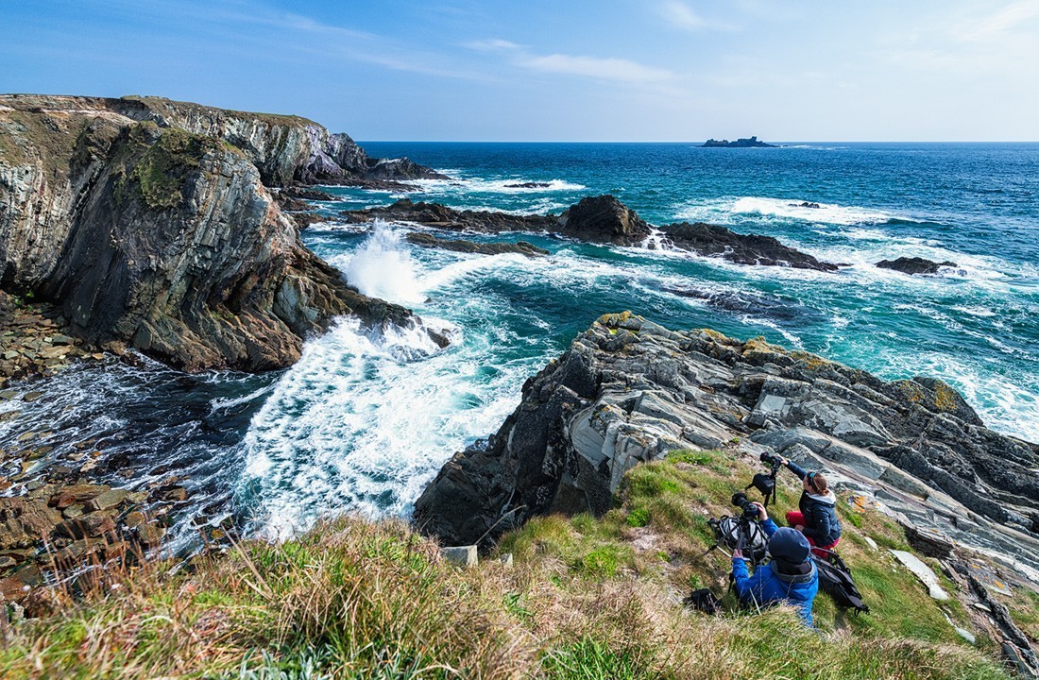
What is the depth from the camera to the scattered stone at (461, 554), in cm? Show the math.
Opposite edges: (441, 554), (477, 551)
Physical size across the line of sight ≈ 37.5 cm
Size in pixels = sqrt((477 - 441)^2 + (554 - 551)^2) = 36 px
Focal length ≈ 480 px
Distance = focal length * physical size / size in pixels = 480 * 37.5 / 36 = 500.0 cm
